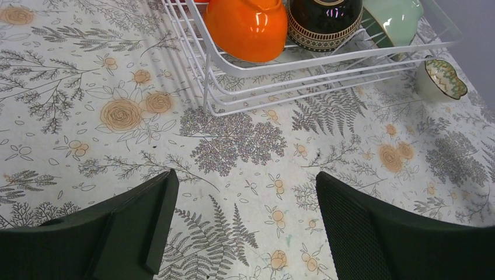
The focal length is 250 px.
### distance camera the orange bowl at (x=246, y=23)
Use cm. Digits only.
29.3

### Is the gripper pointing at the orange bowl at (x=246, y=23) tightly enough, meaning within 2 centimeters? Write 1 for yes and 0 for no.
1

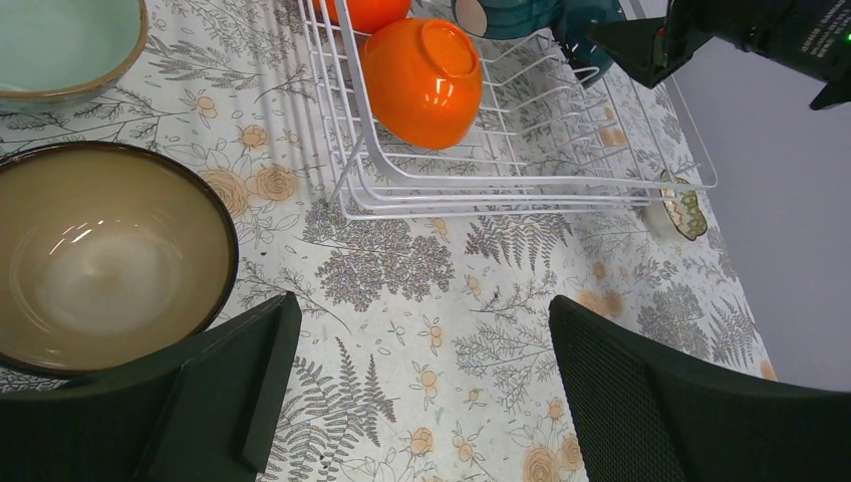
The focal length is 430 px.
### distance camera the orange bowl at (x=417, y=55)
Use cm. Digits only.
32.7

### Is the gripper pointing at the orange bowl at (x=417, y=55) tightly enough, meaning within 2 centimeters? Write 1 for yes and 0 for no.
0

